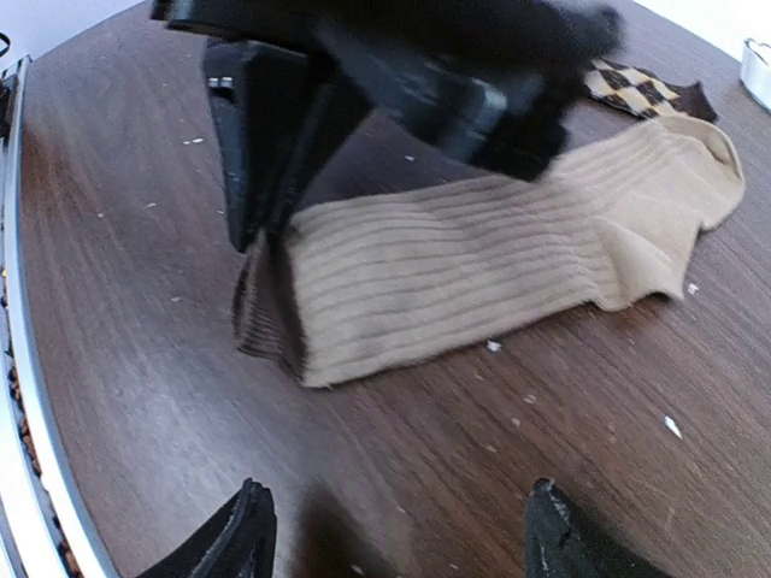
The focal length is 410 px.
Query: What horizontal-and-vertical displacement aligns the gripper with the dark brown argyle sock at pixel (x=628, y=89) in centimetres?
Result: 16.4 right / 12.1 up
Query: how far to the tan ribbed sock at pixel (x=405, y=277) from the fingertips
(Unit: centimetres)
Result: 8.0
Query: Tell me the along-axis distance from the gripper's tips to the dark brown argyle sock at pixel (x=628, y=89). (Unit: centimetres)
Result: 20.6
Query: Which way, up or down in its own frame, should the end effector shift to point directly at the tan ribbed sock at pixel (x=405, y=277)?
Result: up
